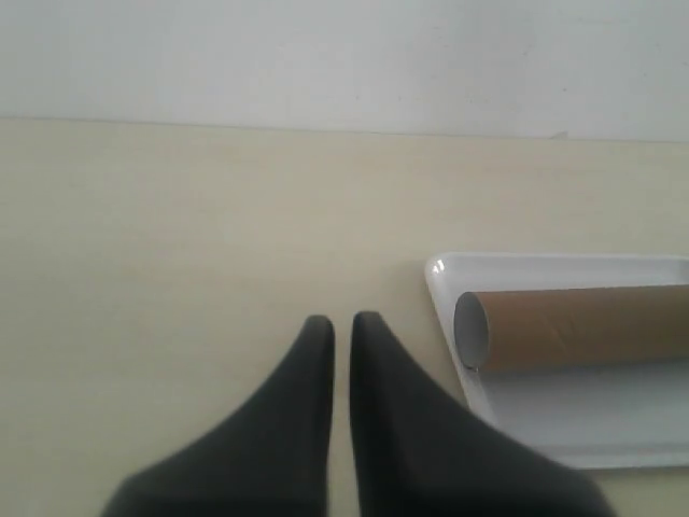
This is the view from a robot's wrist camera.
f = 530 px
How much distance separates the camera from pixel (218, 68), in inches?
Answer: About 24.9in.
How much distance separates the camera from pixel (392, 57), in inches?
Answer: About 25.1in.
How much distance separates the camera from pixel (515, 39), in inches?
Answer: About 24.9in.
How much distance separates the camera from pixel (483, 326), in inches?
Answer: About 13.1in.
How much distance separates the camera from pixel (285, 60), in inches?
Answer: About 24.9in.
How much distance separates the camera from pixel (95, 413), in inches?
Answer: About 12.3in.
